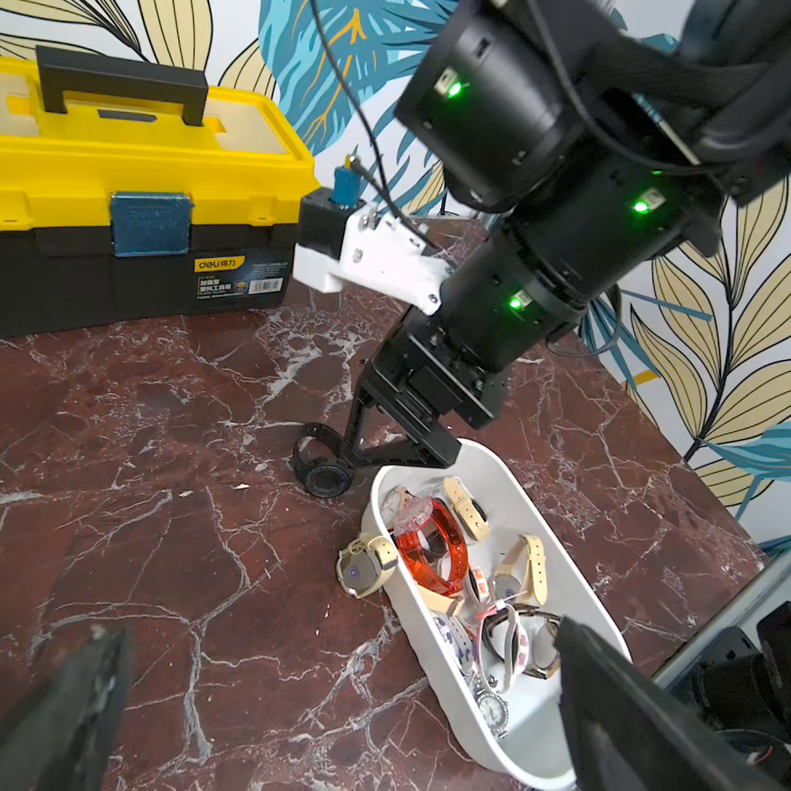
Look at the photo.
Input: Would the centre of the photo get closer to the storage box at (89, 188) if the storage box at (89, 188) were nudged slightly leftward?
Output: no
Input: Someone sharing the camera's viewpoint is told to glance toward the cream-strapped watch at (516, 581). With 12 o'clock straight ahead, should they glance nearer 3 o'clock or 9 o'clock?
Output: 3 o'clock
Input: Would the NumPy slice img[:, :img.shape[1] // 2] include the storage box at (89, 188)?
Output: yes
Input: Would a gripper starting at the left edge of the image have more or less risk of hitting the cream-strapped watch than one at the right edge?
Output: less
